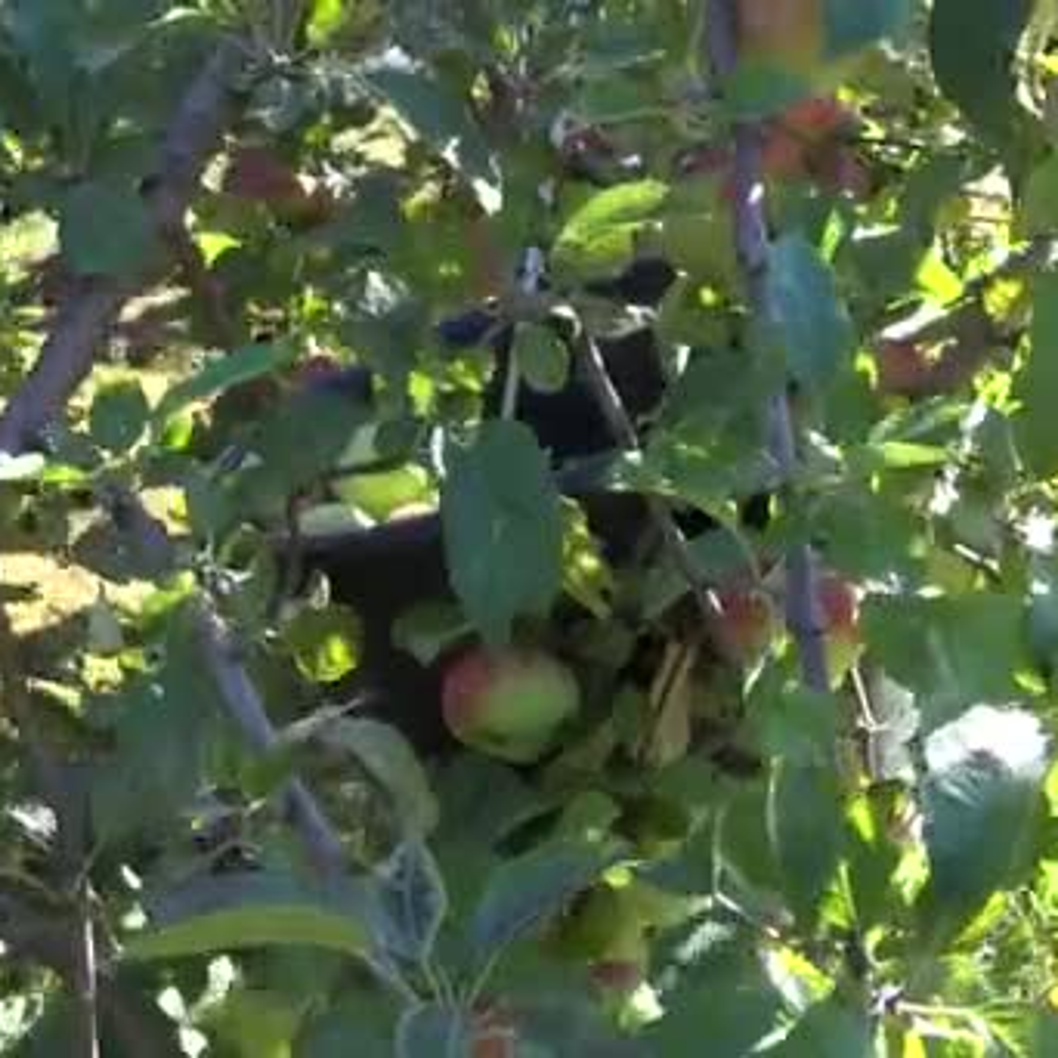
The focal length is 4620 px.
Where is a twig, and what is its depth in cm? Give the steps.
Position in the image: (654, 502)
Edge pixels: (580, 329), (731, 660)
Size in pixels = sqrt((731 - 580)**2 + (660 - 329)**2) = 364 px
Physical size ~ 16.9 cm
Depth = focal length * physical size / size in pixels = 4620 * 16.9 / 364 = 214.5 cm
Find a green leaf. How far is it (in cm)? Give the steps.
Position in the image: (249, 920)
Edge pixels: (125, 938), (363, 914)
Size in pixels = sqrt((363 - 125)**2 + (938 - 914)**2) = 239 px
Physical size ~ 8.6 cm
Depth = focal length * physical size / size in pixels = 4620 * 8.6 / 239 = 166.2 cm
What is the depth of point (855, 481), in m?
1.851
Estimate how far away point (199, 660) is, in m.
1.938
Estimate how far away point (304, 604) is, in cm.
226.1
